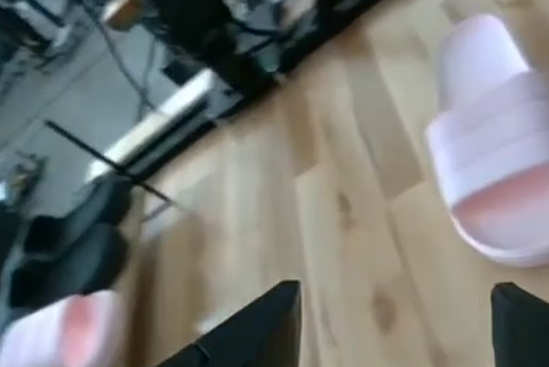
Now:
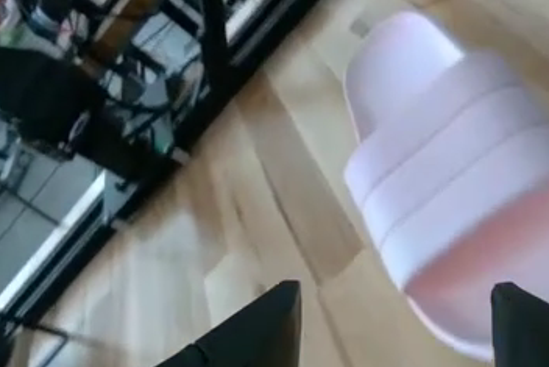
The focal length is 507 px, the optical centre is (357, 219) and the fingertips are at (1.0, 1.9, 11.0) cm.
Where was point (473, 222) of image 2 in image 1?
[506, 176]
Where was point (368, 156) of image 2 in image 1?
[445, 123]
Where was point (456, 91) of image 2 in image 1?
[513, 93]
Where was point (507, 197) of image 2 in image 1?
[529, 166]
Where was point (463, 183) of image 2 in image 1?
[504, 153]
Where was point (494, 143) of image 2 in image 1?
[528, 133]
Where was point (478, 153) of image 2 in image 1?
[517, 137]
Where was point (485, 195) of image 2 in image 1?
[517, 163]
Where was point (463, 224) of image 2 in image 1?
[496, 177]
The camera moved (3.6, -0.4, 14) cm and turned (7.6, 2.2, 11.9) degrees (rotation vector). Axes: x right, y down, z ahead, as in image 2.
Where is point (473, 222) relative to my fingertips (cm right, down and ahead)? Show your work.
Same point in image 1: (506, 176)
Lens distortion: small
Without the rotation = (506, 176) rotated by (-7.6, -2.2, -11.9) degrees = (479, 216)
Shift in x = 479 - 473 = 6 px, too small to triangulate
Estimated depth ≈ 20.7 cm
Right of the camera = (x - centre x) × depth / focal length = (473 - 357) × 20.7 / 507 = 4.7 cm
Down from the camera = (y - centre y) × depth / focal length = (222 - 219) × 20.7 / 507 = 0.1 cm
From the fingertips = (right, down, depth) - fingertips = (4.7, 0.1, 20.7) - (1.0, 1.9, 11.0) = (3.7, -1.8, 9.7) cm
Is that point where the fingertips would close? no
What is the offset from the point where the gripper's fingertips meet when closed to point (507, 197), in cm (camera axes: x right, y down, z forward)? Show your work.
Same point in image 1: (529, 166)
Lens distortion: small
Without the rotation = (529, 166) rotated by (-7.6, -2.2, -11.9) degrees = (499, 202)
Shift in x = 499 - 507 = -8 px, too small to triangulate
Estimated depth ≈ 20.1 cm
Right of the camera = (x - centre x) × depth / focal length = (507 - 357) × 20.1 / 507 = 5.9 cm
Down from the camera = (y - centre y) × depth / focal length = (197 - 219) × 20.1 / 507 = -0.9 cm
From the fingertips = (right, down, depth) - fingertips = (5.9, -0.9, 20.1) - (1.0, 1.9, 11.0) = (4.9, -2.8, 9.1) cm
Is that point where the fingertips would close? no
